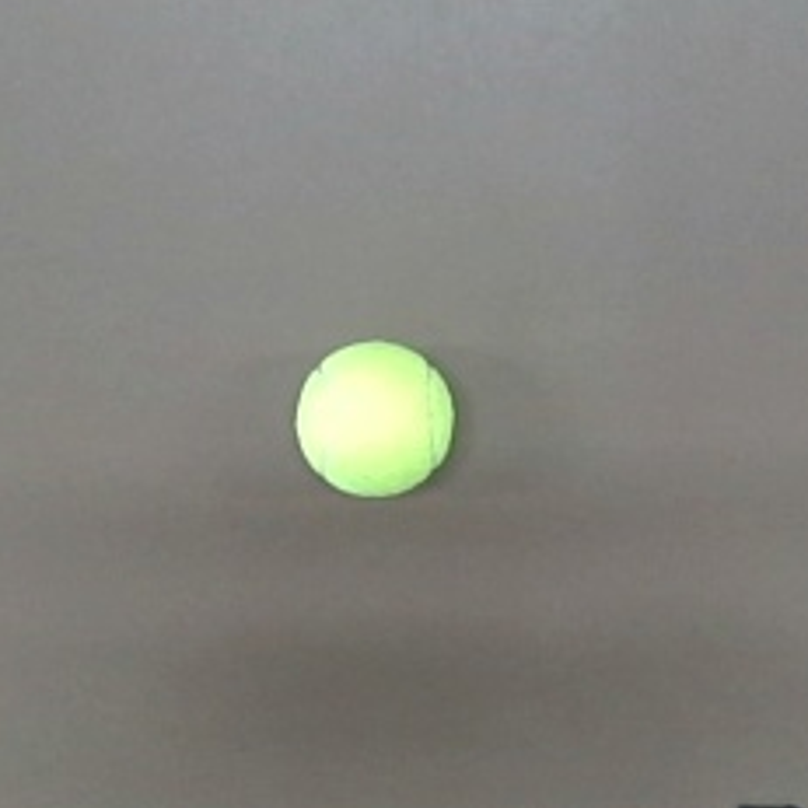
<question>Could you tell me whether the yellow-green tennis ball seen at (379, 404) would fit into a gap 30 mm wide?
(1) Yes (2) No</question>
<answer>(2)</answer>
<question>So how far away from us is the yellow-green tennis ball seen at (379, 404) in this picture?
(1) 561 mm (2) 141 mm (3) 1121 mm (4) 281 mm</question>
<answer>(1)</answer>
